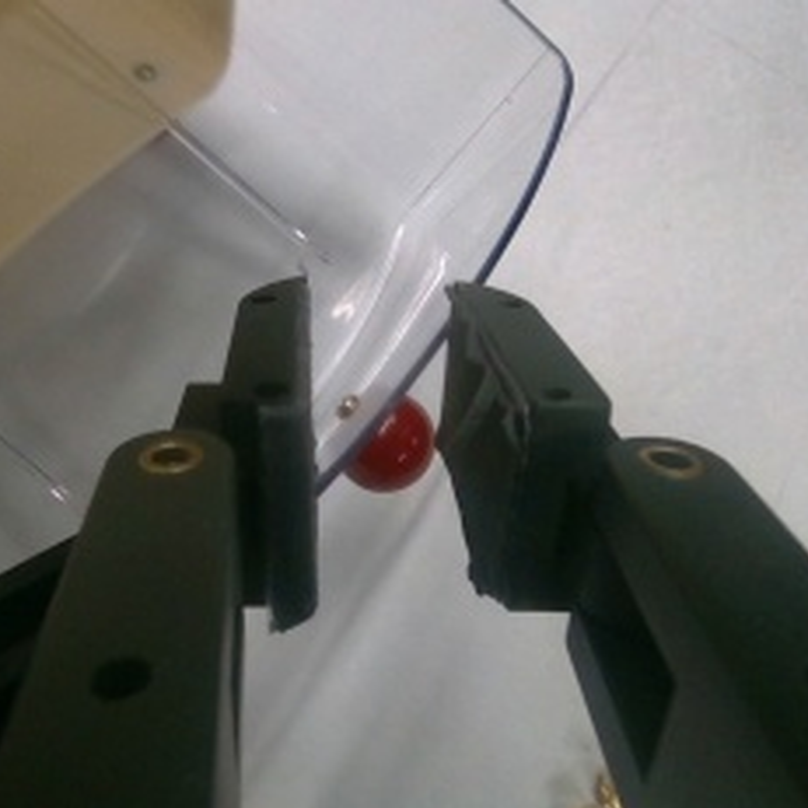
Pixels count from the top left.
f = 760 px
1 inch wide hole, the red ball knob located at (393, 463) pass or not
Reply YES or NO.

YES

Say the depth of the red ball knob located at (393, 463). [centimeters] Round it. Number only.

16

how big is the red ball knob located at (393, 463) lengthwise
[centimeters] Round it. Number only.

2

